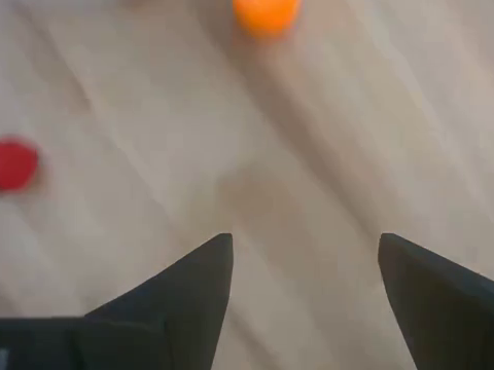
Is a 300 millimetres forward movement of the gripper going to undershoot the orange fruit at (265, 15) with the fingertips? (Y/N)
N.
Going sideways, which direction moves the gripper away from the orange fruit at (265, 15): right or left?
right
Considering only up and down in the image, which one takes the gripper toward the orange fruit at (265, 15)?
up
